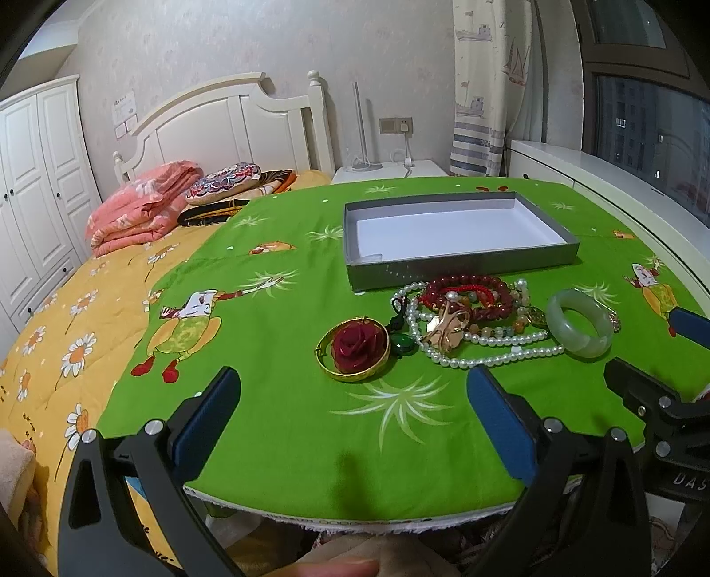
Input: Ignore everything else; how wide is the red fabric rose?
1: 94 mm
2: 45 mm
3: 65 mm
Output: 2
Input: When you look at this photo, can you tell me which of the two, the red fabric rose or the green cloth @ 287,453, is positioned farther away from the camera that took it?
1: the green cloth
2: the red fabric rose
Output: 2
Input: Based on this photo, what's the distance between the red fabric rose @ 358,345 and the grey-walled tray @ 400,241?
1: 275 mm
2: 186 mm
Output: 2
